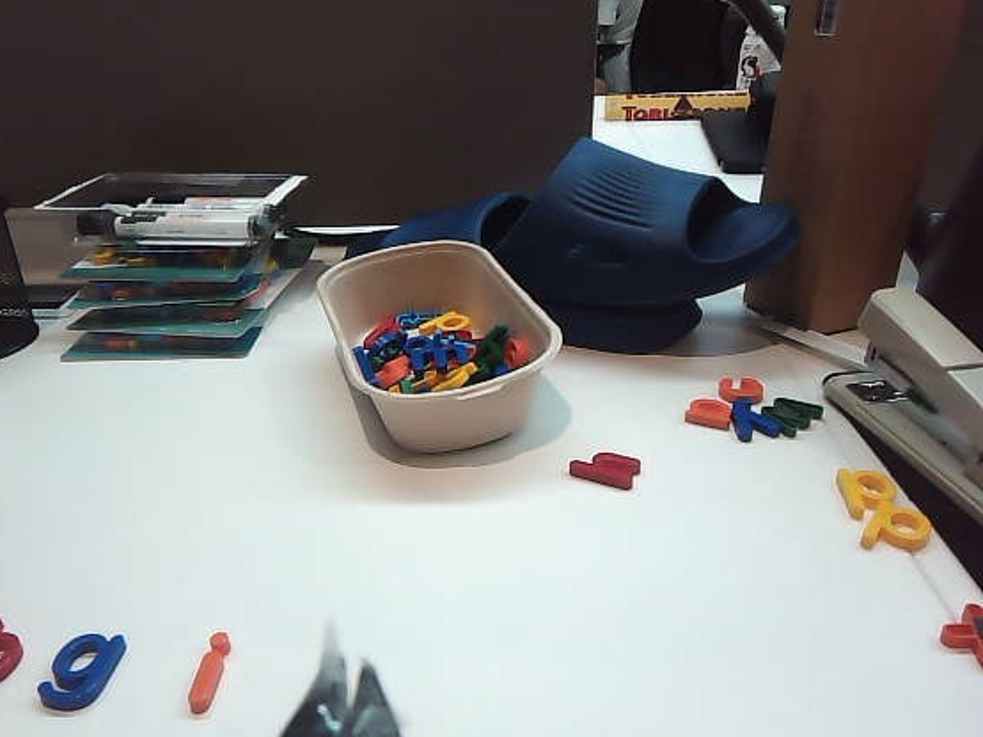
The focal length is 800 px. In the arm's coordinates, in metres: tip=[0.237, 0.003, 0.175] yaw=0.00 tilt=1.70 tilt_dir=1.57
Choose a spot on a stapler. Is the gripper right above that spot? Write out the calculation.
Stapler: pixel (928, 363)
Going straight down, the gripper lands: below the image
Error right in the image ≈ 0.235 m
Error up in the image ≈ 0.283 m
Image right, in the arm's axes = (cos(yaw), sin(yaw)) = (cos(0.00), sin(0.00)) = (1.000, 0.000)
Image up, in the arm's axes = (-sin(yaw), cos(yaw)) = (0.000, 1.000)
Move = error right · image right + error up · image up = 0.235 · (1.000, 0.000) + 0.283 · (0.000, 1.000) = (0.235, 0.283) m
New position = tip + move = (0.237, 0.003) + (0.235, 0.283) = (0.472, 0.286) m
Distance to move = √(0.235² + 0.283²) = 0.368 m
Lined up (within 0.02 m)? 0.368 ≥ 0.02, so no
